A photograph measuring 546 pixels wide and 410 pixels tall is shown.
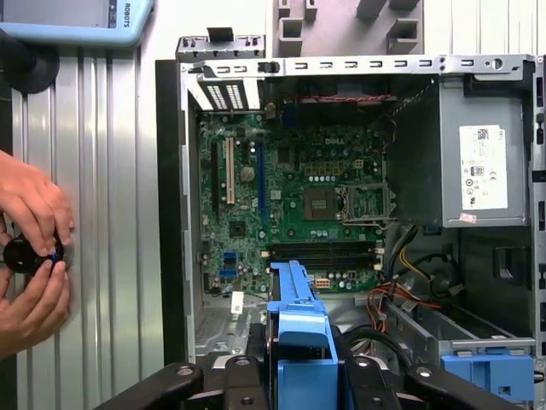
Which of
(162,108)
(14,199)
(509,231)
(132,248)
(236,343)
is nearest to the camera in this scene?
(162,108)

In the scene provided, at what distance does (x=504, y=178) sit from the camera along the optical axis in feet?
1.021

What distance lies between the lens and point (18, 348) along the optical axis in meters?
0.432

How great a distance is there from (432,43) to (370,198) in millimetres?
240

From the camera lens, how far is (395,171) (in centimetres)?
42.5

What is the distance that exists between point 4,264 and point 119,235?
0.140 m

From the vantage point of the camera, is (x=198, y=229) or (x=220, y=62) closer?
(x=220, y=62)

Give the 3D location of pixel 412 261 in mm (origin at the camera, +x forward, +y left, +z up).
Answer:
(464, -192, -72)

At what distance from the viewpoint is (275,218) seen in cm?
45.3

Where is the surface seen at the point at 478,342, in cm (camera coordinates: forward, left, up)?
(30.5, -18.7, -12.1)

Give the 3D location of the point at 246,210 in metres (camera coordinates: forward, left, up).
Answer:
(0.453, 0.035, -0.001)

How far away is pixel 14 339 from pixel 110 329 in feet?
0.359

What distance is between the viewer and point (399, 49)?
44.4 centimetres

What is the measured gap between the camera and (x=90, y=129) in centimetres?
46.9

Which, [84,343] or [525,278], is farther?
[84,343]

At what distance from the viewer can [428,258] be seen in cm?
46.2

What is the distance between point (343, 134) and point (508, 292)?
0.264m

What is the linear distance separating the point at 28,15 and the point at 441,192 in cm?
54.8

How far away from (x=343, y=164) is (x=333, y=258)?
12.6 centimetres

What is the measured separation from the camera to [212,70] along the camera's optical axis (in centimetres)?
29.5

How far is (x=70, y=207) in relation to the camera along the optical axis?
467mm

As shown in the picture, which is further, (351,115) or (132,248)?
(132,248)

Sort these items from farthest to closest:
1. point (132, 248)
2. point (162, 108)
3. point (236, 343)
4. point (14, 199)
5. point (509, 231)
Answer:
point (132, 248)
point (14, 199)
point (509, 231)
point (236, 343)
point (162, 108)
